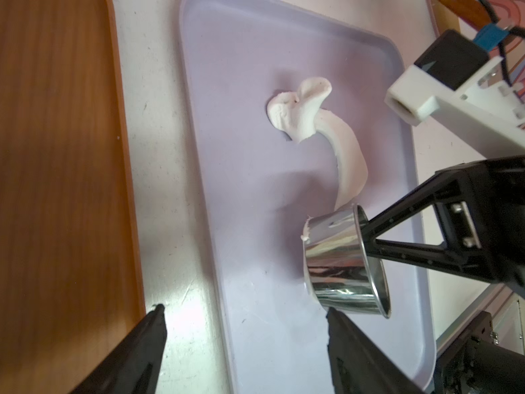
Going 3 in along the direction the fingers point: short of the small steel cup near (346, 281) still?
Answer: No
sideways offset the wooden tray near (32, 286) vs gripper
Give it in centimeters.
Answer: It comes to 10.1 cm to the left.
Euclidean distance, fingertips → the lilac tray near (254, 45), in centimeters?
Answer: Something like 18.0 cm.
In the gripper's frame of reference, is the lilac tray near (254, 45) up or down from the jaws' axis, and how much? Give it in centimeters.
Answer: The up/down move of the end effector in its own frame that lines it up with the lilac tray near (254, 45) is 10.8 cm up.
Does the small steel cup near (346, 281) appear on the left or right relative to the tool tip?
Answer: Right, no doubt.
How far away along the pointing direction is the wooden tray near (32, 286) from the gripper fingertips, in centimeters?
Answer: The wooden tray near (32, 286) is 1.6 cm ahead.
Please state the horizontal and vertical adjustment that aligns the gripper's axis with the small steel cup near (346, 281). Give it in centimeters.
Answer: Go 6.5 cm to the right and 2.1 cm down.
